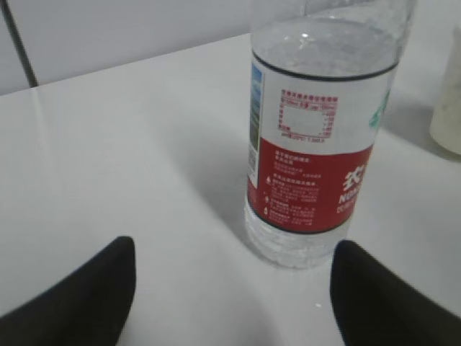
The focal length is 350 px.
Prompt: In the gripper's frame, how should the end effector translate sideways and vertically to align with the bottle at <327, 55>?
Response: Right: 31 mm, up: 66 mm.

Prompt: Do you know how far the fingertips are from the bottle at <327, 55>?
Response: 79 mm.

